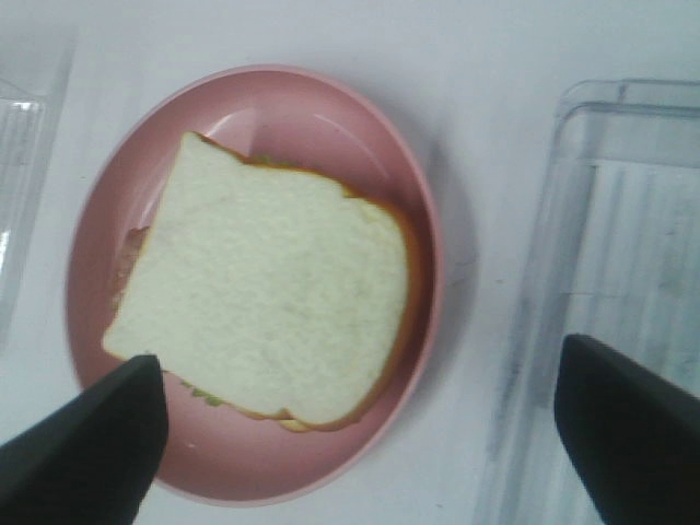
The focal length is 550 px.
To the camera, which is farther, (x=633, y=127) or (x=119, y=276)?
(x=119, y=276)

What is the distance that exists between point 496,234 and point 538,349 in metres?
0.05

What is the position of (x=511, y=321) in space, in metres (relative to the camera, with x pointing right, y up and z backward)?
(0.072, -0.035, -0.246)

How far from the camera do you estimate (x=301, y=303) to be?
8.79 inches

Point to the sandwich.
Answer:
[268,286]

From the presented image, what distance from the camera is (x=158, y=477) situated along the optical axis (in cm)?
26.4

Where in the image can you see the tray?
[613, 273]

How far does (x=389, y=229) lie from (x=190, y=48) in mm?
192

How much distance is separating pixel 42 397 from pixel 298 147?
0.22m

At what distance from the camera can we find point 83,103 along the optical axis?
0.35 m

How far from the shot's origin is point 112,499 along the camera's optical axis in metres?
0.10

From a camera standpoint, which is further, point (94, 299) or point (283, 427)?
point (94, 299)

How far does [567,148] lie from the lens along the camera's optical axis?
0.677 feet

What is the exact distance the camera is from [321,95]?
0.876 ft

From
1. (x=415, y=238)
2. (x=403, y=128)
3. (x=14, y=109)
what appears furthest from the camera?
(x=14, y=109)

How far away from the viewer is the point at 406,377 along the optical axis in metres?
0.23

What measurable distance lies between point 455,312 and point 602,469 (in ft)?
0.50

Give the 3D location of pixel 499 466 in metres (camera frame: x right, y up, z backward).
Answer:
(0.065, -0.098, -0.241)

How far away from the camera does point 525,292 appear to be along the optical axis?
24.4 centimetres
